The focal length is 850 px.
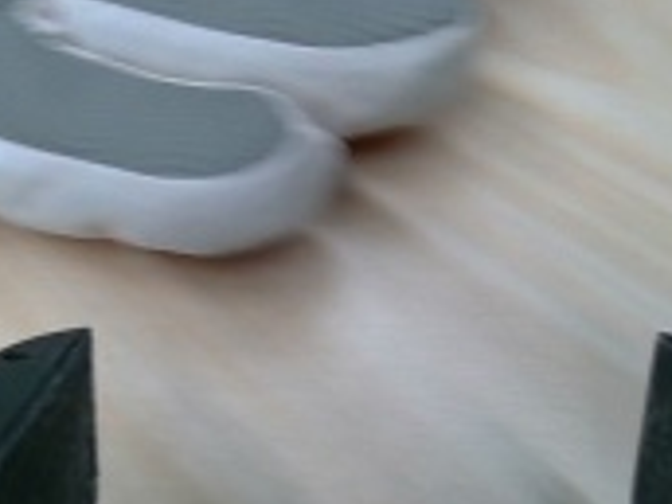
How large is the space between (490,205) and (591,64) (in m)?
0.037

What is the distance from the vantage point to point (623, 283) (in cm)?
13.6

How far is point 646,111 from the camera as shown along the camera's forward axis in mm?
154

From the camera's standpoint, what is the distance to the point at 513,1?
0.550 ft

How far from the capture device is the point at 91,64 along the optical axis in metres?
0.127

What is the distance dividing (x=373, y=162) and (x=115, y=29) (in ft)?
0.156

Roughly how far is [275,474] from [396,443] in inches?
0.71

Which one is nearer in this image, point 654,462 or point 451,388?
point 654,462

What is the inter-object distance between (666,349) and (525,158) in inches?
2.43

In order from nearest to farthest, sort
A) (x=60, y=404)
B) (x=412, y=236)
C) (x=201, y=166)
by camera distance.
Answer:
(x=60, y=404) < (x=201, y=166) < (x=412, y=236)

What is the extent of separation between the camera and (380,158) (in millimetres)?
149

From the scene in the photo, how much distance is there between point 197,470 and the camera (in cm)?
12.0

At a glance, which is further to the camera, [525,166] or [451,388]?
[525,166]

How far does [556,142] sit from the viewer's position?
0.492 feet

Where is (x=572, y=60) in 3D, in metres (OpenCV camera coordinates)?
(0.043, -0.034, 0.160)

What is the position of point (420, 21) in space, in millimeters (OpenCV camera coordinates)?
(12, -33, 128)

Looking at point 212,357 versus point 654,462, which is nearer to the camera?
point 654,462

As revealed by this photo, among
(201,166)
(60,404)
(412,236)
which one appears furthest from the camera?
(412,236)

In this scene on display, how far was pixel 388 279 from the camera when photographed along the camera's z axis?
13.6 centimetres

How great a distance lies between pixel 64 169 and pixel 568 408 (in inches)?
3.17

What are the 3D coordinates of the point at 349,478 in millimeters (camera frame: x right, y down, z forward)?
(2, 32, 119)

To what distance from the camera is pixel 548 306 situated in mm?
134

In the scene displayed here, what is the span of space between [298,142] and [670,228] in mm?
64
